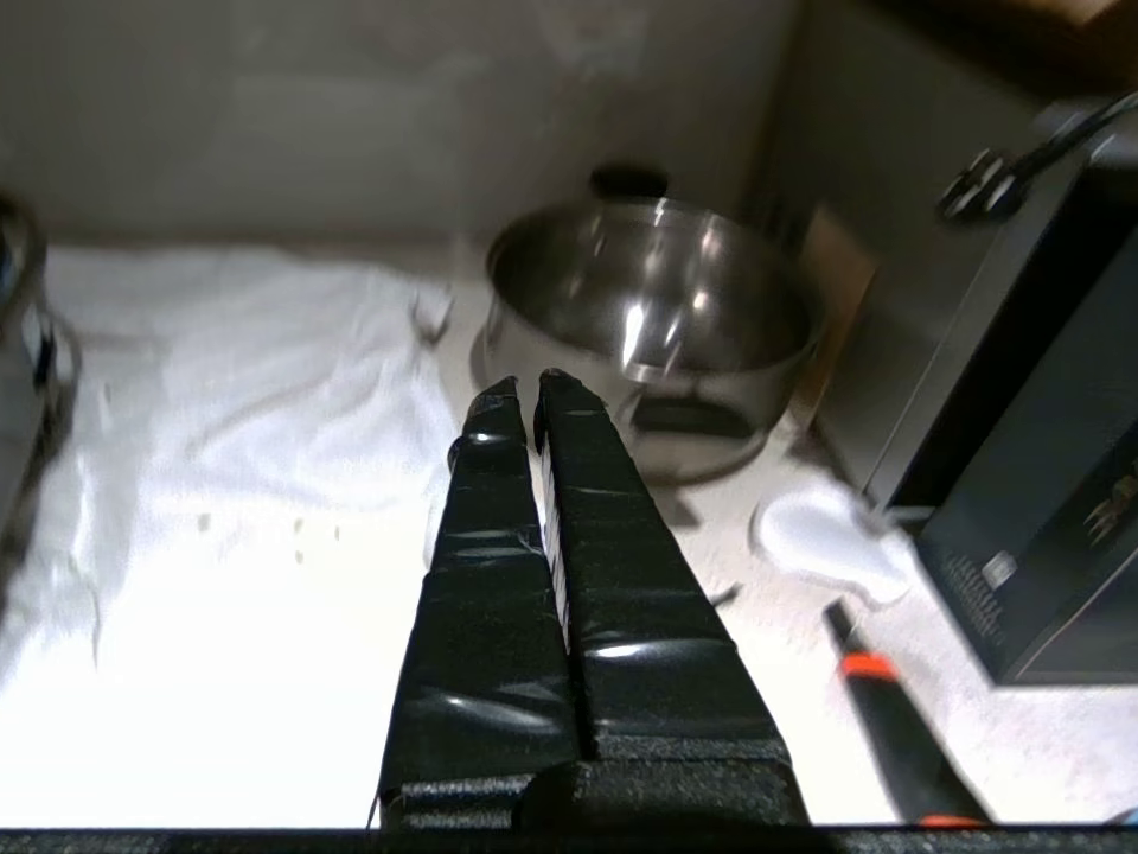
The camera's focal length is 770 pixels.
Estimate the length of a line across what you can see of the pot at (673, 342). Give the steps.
True span: about 24.6 cm
Endpoints: (492, 247), (787, 402)
Span in the image = sqrt((787 - 492)^2 + (402 - 247)^2) = 333 px
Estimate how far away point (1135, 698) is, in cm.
46.6
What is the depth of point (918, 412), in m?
0.49
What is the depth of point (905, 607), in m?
0.51
